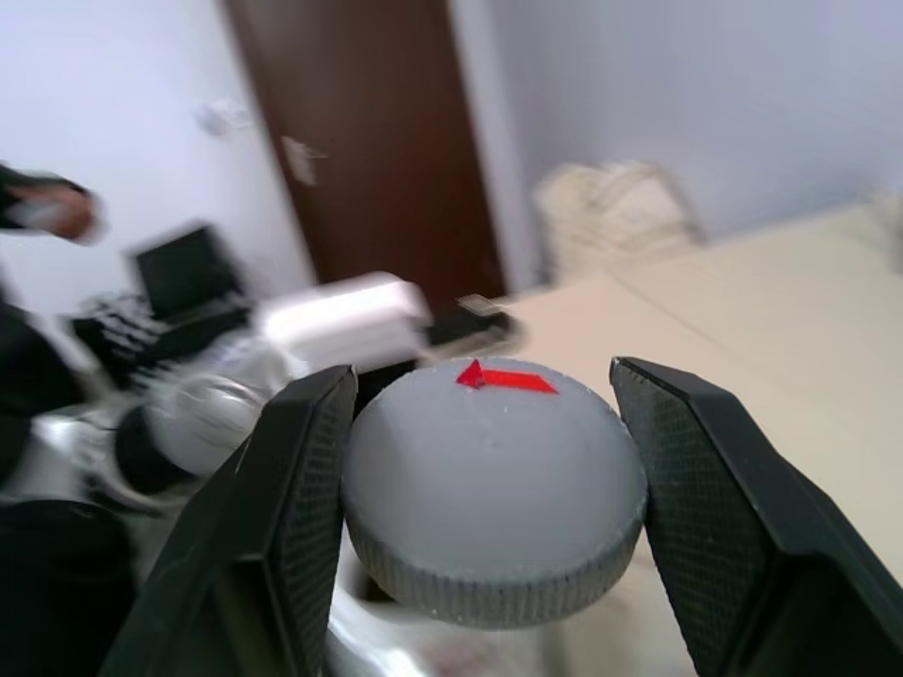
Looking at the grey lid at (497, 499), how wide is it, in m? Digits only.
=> 0.044
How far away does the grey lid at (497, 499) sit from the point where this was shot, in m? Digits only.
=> 0.077
